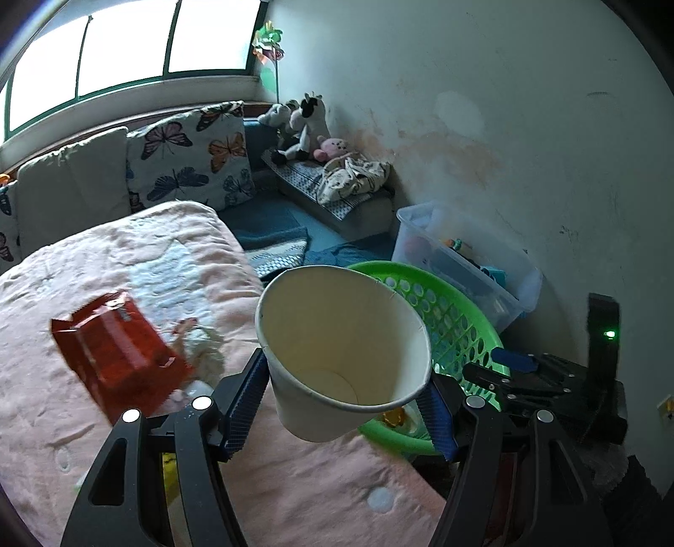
Tell me the distance from the viewpoint to pixel (343,363). In meters, please. Number only. -> 0.144
Tell me the distance from the viewpoint to pixel (212,272). In meters, please. Number only. -> 0.300
Tell me the distance from the viewpoint to pixel (373,428). In meters, please. Number only. -> 0.192
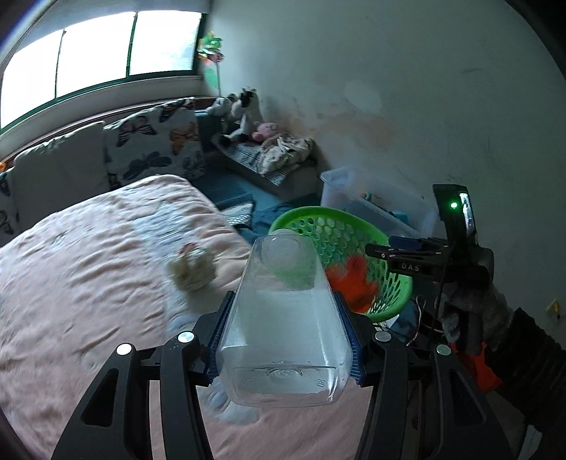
Tell me the distance from the viewpoint to pixel (118,202). In meters, please. Number only. -> 0.371
Tell me the distance from the viewpoint to pixel (269,394). In meters, please. Number only. -> 0.072
Tell me the distance from the viewpoint to pixel (363,247). In meters, please. Number only. -> 0.464
